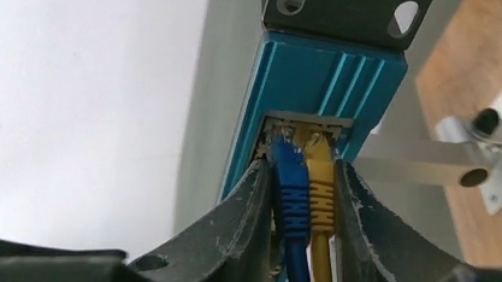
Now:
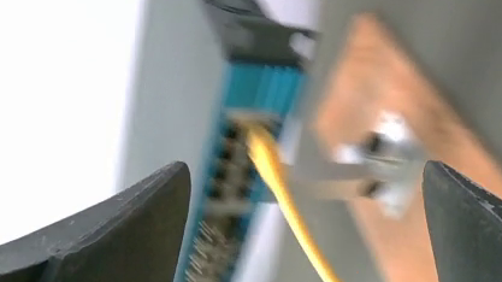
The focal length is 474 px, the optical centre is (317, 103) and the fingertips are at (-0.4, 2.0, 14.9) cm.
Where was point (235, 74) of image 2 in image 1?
[278, 53]
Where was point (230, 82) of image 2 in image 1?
[268, 64]
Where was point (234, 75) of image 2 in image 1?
[276, 55]
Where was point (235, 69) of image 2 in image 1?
[280, 45]
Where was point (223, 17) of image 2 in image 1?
out of view
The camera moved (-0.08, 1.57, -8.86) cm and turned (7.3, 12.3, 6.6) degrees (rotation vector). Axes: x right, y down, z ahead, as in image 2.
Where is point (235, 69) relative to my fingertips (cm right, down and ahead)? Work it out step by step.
Match in image 1: (280, 45)
Lens distortion: small
Corrected for the turn = (280, 45) rotated by (-7.3, -12.3, -6.6) degrees = (172, 115)
Parallax in x = 172 - 235 = -63 px
Pixels from centre = 172 - 317 = -145 px
Depth = (focal length * move right - pixels from centre * move ahead) / parallax = (474 * (-0.08) - (-145) * (-8.86)) / (-63) = (-37.92 - 1284.7) / (-63) = -1322.62 / (-63) = 21.0 cm
Right of the camera = (x - centre x) * depth / focal length = (235 - 317) * 21.0 / 474 = -3.6 cm
Down from the camera = (y - centre y) * depth / focal length = (69 - 103) * 21.0 / 474 = -1.5 cm
From the fingertips = (right, down, depth) - fingertips = (-3.6, -1.5, 21.0) - (-0.4, 2.0, 14.9) = (-3.2, -3.5, 6.1) cm
If I closed now, would that point be between the fingertips? no
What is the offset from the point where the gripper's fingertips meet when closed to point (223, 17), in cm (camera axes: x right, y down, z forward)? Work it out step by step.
Match in image 1: out of view, so can't triangulate
Estimated depth ~ 25.3 cm
Right of the camera = (x - centre x) * depth / focal length = (223 - 317) * 25.3 / 474 = -5.0 cm
Down from the camera = (y - centre y) * depth / focal length = (17 - 103) * 25.3 / 474 = -4.6 cm
From the fingertips = (right, down, depth) - fingertips = (-5.0, -4.6, 25.3) - (-0.4, 2.0, 14.9) = (-4.6, -6.6, 10.4) cm
If I closed now, would that point be between the fingertips? no
